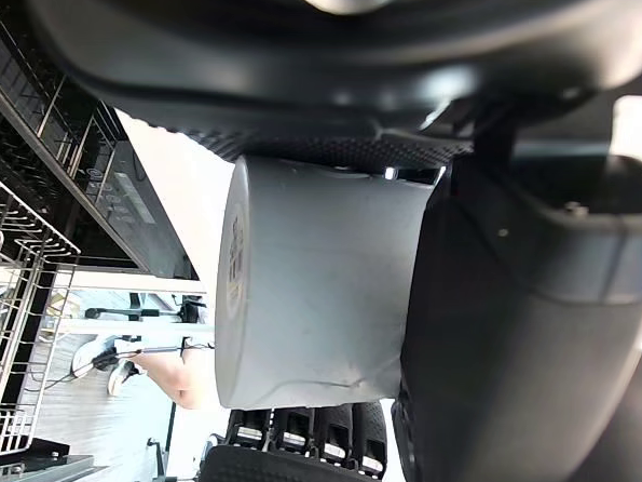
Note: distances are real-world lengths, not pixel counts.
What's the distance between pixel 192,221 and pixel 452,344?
It's about 39.5 cm.
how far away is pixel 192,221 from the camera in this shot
Somewhere near 40.6 cm.
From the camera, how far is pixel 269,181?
7.8 cm, roughly.
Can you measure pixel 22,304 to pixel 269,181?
~68.2 cm
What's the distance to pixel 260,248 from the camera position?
Approximately 7.3 cm.
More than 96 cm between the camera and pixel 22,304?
No.
